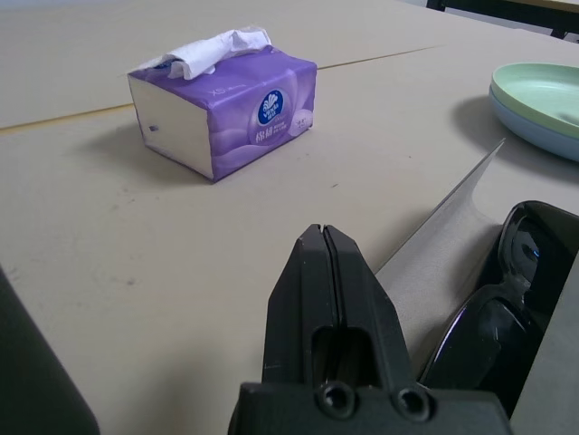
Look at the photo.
Prompt: Give me the range from the camera to pixel <39, 19>.
Response: 60.7 cm

Prompt: Report the depth difference of pixel <544, 57> with respect to the blue plate at <534, 136>.
Response: 22.6 cm

Prompt: Find the distance between pixel <4, 84> and the camera.
Response: 38.7 cm

Prompt: Distance from camera to pixel <472, 41> minus distance to pixel <396, 111>: what is it?
Response: 21.6 cm

Prompt: what is distance of pixel <568, 217> to the camera
Response: 19.9 cm

Prompt: Could you tell me how far apart pixel <544, 57> and pixel <4, 84> really are?
Response: 71.0 cm

